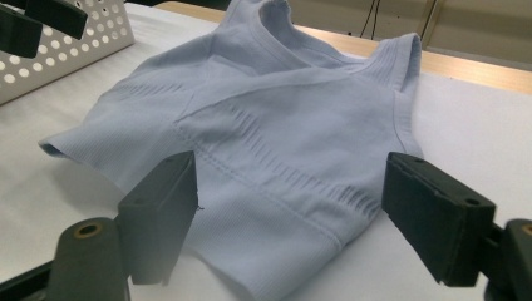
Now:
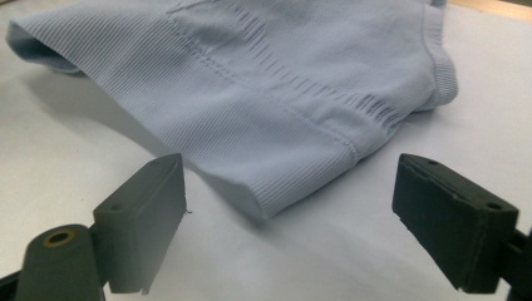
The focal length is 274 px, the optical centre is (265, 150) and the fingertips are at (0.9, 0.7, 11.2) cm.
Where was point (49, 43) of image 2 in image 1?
[78, 158]
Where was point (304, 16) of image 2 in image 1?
[292, 107]
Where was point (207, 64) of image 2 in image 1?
[209, 161]
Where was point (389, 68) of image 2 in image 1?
[367, 156]
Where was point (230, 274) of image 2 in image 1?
out of view
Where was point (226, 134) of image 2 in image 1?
[227, 228]
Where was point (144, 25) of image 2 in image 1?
[156, 135]
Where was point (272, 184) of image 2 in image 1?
[268, 282]
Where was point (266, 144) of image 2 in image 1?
[262, 237]
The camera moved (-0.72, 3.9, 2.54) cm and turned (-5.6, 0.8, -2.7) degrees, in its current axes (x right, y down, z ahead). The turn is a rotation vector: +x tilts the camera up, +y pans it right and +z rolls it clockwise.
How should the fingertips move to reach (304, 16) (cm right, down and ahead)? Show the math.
In image 1: (292, 107)
Lens distortion: small
Corrected for the turn = (292, 107) rotated by (5.6, -0.8, 2.7) degrees = (291, 80)
Disparity in y = 80 - 16 = 64 px
Pixels from centre = 80 - 150 = -70 px
Depth = (focal length * move down - pixels from centre * move ahead) / disparity = (274 * 3.9 - (-70) * 2.54) / 64 = (1068.6 - (-177.8)) / 64 = 1246.4 / 64 = 19.5 cm
Right of the camera = (x - centre x) * depth / focal length = (304 - 265) * 19.5 / 274 = 2.8 cm
Down from the camera = (y - centre y) * depth / focal length = (16 - 150) * 19.5 / 274 = -9.5 cm
From the fingertips = (right, down, depth) - fingertips = (2.8, -9.5, 19.5) - (0.9, 0.7, 11.2) = (1.9, -10.2, 8.3) cm
Between the fingers? no
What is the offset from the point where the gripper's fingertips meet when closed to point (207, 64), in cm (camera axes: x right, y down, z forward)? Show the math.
In image 1: (209, 161)
Lens distortion: small
Corrected for the turn = (209, 161) rotated by (5.6, -0.8, 2.7) degrees = (205, 131)
Disparity in y = 131 - 64 = 67 px
Pixels from centre = 131 - 150 = -19 px
Depth = (focal length * move down - pixels from centre * move ahead) / disparity = (274 * 3.9 - (-19) * 2.54) / 67 = (1068.6 - (-48.26)) / 67 = 1116.86 / 67 = 16.7 cm
Right of the camera = (x - centre x) * depth / focal length = (207 - 265) * 16.7 / 274 = -3.5 cm
Down from the camera = (y - centre y) * depth / focal length = (64 - 150) * 16.7 / 274 = -5.2 cm
From the fingertips = (right, down, depth) - fingertips = (-3.5, -5.2, 16.7) - (0.9, 0.7, 11.2) = (-4.4, -5.9, 5.5) cm
Between the fingers? no
